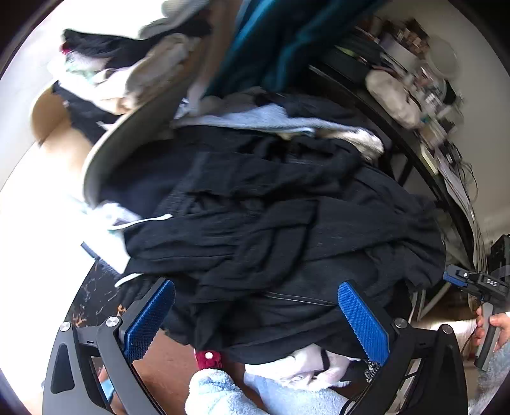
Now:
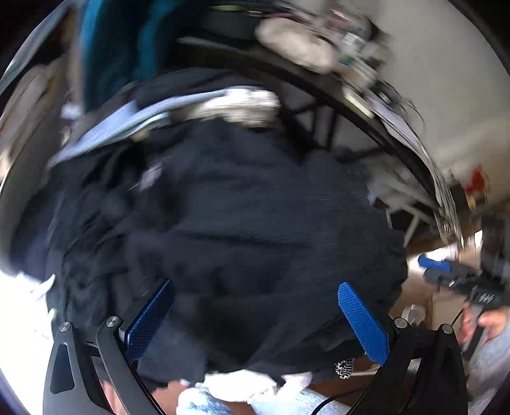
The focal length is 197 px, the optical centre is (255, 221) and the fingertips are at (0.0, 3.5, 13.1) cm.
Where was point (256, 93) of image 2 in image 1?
[373, 137]
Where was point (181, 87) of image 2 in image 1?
[327, 114]
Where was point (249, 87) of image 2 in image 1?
[368, 131]
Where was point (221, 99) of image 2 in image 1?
[353, 134]
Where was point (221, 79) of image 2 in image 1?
[351, 117]
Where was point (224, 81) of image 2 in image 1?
[353, 120]
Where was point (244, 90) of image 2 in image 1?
[366, 133]
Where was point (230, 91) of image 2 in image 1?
[359, 130]
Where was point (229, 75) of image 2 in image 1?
[356, 116]
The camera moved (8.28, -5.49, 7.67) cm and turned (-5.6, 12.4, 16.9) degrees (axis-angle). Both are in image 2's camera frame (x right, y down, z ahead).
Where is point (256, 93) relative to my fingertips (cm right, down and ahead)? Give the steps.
Match in image 1: (373, 137)
Lens distortion: too large to triangulate
Estimated depth ≈ 19.2 cm
Right of the camera ≈ 0.2 cm
Down from the camera ≈ -14.7 cm
From the fingertips = (right, down, depth) - fingertips = (0.2, -14.7, 19.2) - (0.0, 3.5, 13.1) = (0.2, -18.2, 6.1) cm
Would closing now pinch that exact spot? no
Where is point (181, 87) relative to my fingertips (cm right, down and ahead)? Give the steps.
Match in image 1: (327, 114)
Lens distortion: too large to triangulate
Estimated depth ≈ 17.3 cm
Right of the camera ≈ -8.3 cm
Down from the camera ≈ -15.1 cm
From the fingertips = (right, down, depth) - fingertips = (-8.3, -15.1, 17.3) - (0.0, 3.5, 13.1) = (-8.3, -18.6, 4.2) cm
Would closing now pinch that exact spot? no
